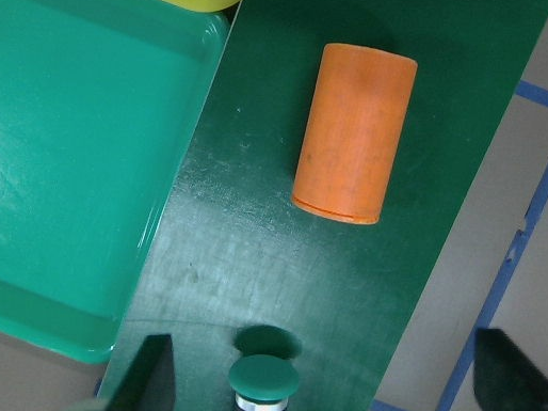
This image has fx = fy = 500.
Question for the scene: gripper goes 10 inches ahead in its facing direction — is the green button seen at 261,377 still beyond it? no
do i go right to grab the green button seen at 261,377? no
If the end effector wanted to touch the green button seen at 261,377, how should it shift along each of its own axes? 0.9 inches left, 2.8 inches down, 4.1 inches forward
